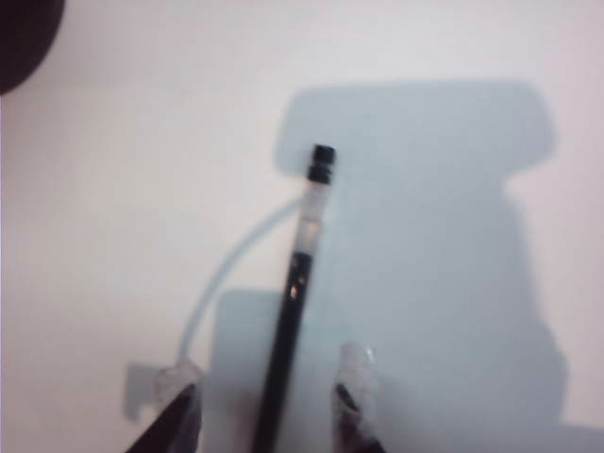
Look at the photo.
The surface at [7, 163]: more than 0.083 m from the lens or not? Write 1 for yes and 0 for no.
1
